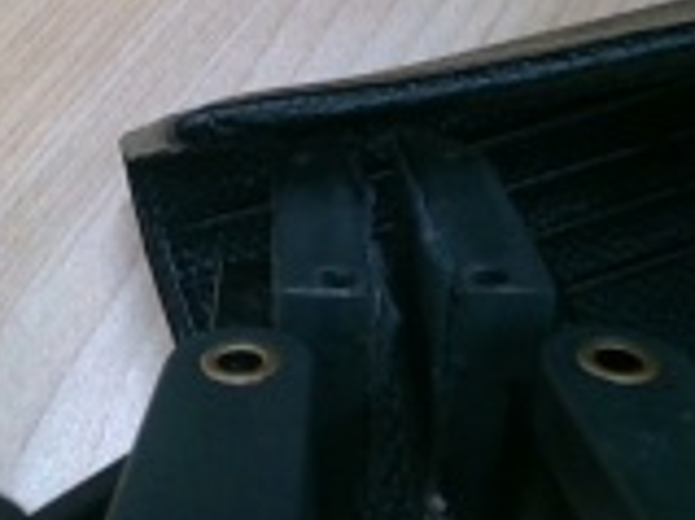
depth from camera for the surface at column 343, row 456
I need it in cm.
It's roughly 8.0 cm from the lens.
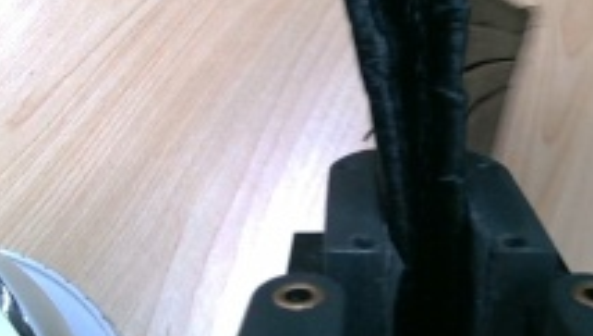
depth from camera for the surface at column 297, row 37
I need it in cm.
It's roughly 30.5 cm from the lens.
